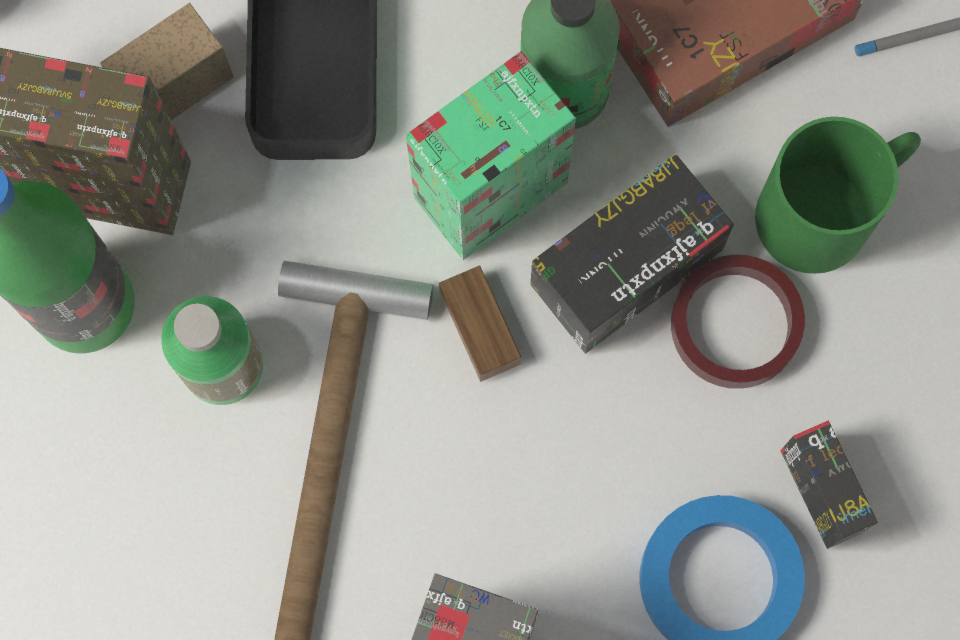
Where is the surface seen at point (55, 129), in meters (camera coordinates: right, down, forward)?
(-0.276, -0.124, 1.323)

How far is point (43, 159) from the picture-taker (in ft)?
4.470

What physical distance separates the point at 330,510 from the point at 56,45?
1.363ft

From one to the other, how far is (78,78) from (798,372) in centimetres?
55.2

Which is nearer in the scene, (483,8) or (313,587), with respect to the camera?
(313,587)

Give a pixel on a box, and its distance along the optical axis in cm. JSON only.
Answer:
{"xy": [491, 155], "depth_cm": 135.4}

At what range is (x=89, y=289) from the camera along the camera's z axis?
1.359 m

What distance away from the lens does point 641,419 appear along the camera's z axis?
147.1cm

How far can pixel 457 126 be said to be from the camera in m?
1.358

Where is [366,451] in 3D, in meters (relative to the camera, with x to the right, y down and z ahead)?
(-0.082, 0.095, 1.467)

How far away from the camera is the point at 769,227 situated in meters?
1.458

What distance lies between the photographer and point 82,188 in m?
1.419

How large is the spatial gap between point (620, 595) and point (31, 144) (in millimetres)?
514

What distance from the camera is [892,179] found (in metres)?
1.400

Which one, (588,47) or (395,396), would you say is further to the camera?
(395,396)

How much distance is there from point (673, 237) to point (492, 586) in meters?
0.279

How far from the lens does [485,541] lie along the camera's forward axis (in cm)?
145.2
